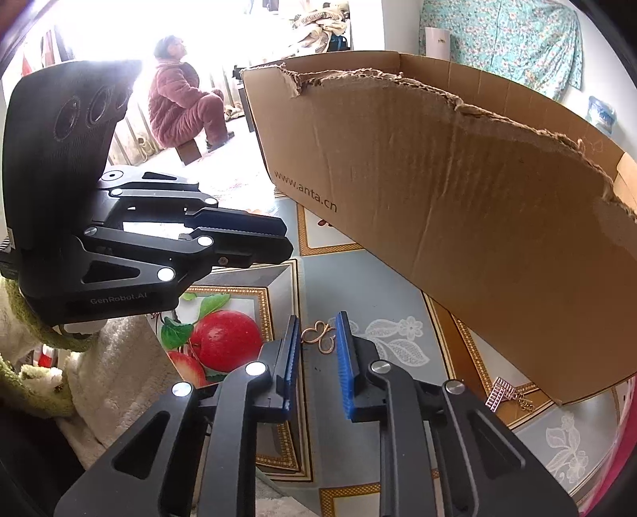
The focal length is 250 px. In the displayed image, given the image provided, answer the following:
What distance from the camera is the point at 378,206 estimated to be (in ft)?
0.407

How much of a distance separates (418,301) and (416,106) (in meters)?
0.105

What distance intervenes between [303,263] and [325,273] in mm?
17

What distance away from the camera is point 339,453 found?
8.8cm

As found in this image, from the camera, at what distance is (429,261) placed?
0.382ft

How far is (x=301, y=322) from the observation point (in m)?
0.135

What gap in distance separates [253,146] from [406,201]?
251 mm

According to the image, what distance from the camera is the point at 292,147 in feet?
0.500

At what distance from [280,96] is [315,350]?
148 millimetres

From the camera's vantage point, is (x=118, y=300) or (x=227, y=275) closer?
(x=118, y=300)

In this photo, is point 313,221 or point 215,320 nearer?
point 215,320

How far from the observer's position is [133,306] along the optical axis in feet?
0.254

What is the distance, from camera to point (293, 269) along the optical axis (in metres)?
0.159

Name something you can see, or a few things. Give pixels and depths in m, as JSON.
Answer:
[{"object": "gold butterfly clasp", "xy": [317, 336], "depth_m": 0.128}, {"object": "silver ladder earring", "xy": [497, 391], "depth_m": 0.090}, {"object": "tablecloth", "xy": [382, 286], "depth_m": 0.143}]

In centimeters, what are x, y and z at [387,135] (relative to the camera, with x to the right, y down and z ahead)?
(3.0, -5.2, 8.8)

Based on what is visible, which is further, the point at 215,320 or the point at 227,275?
the point at 227,275

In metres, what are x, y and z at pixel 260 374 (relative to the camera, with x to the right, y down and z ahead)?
(-0.018, 0.038, 0.075)

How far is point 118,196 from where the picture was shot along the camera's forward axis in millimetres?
105
